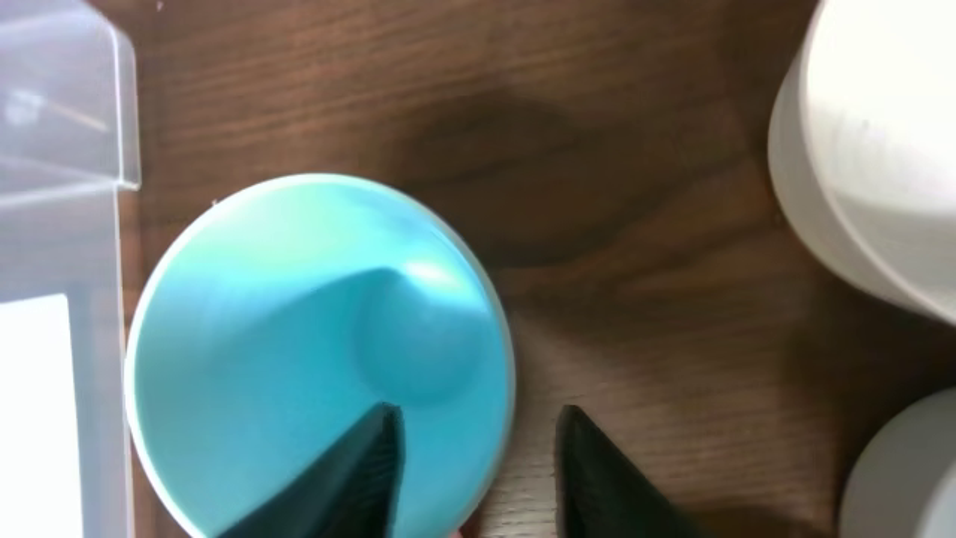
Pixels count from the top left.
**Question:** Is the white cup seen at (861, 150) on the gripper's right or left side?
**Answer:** The answer is right.

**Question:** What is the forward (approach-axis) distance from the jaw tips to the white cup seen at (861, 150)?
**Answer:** The white cup seen at (861, 150): 0.084 m.

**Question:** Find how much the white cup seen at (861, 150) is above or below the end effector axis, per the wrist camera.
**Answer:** The white cup seen at (861, 150) is 0.041 m up.

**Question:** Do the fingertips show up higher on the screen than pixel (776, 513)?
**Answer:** Yes.

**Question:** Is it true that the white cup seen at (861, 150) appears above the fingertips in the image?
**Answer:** Yes.

